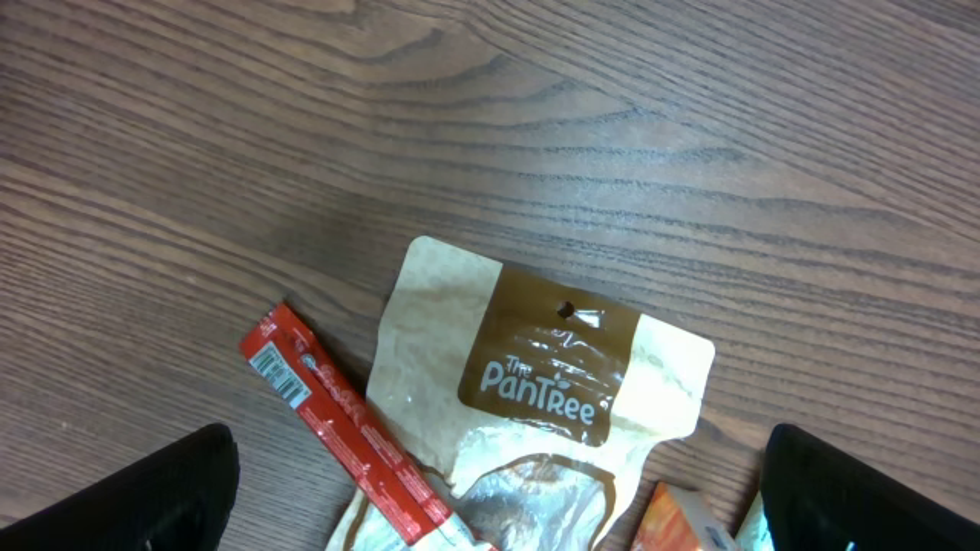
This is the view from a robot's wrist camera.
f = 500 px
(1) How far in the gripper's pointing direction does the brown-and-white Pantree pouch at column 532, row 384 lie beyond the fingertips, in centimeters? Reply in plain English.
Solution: For the fingertips to be even with the brown-and-white Pantree pouch at column 532, row 384, the arm must advance 10.6 centimeters.
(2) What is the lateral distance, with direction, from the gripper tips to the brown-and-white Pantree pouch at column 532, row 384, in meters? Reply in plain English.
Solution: I need to move sideways to line up with the brown-and-white Pantree pouch at column 532, row 384, and the move is 0.019 meters to the right.
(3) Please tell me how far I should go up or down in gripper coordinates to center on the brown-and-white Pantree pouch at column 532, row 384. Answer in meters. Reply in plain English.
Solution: In gripper coordinates, the vertical correction needed to align with the brown-and-white Pantree pouch at column 532, row 384 is 0.068 meters down.
